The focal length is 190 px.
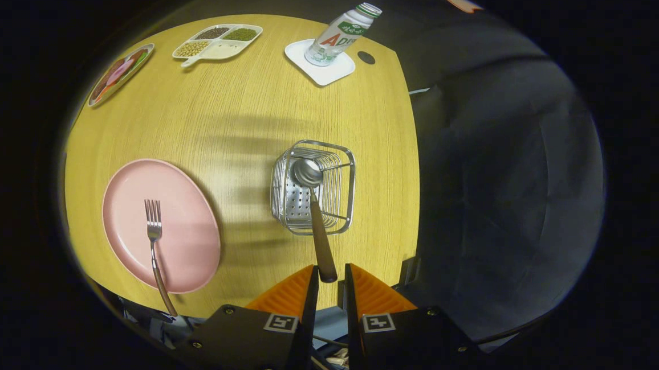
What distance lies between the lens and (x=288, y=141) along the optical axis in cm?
27.6

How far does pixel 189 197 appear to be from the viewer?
190mm

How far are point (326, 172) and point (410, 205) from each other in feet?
0.772

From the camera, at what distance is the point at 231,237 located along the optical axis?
0.225m

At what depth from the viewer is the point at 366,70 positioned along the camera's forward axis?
1.230 ft

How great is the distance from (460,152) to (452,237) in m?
0.405

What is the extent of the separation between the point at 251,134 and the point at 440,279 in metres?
1.019

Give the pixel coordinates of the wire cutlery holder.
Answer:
[345,181]

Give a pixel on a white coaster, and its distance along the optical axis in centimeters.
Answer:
[322,70], 30.6 centimeters

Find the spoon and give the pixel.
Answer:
(317,221)

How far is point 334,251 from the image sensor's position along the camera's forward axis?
0.299 meters

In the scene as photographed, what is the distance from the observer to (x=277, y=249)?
255 millimetres

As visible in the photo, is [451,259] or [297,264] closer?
[297,264]

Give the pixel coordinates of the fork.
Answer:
[154,238]

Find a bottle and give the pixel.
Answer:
(340, 34)

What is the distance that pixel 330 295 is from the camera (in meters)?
0.291

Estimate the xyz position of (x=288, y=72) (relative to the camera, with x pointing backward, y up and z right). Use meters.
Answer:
(-0.280, 0.239, -0.077)

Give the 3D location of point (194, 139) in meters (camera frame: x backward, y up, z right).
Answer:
(-0.207, 0.077, -0.191)

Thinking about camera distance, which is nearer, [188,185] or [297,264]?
[188,185]

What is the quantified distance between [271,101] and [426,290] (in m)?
1.152

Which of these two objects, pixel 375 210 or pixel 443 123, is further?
pixel 443 123

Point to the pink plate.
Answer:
[186, 233]

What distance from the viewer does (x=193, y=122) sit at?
0.205 m
